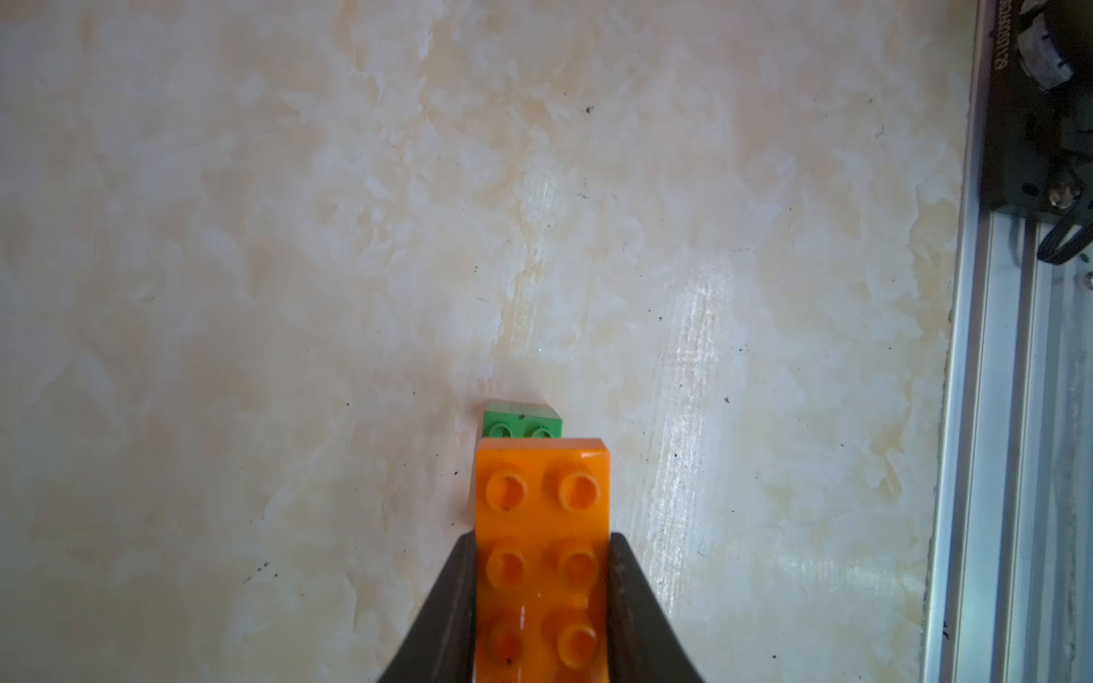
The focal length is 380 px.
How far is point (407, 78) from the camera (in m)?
0.21
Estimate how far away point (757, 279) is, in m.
0.21
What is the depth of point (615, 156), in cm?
21.1
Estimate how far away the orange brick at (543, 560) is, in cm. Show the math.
Actual span ≈ 2.8 cm
Edges: (477, 560), (607, 561)
Apparent span = √((607 - 477)² + (561 - 560)²) = 130 px
Depth = focal length · actual span / apparent span = 380 · 2.8 / 130 = 8.2 cm
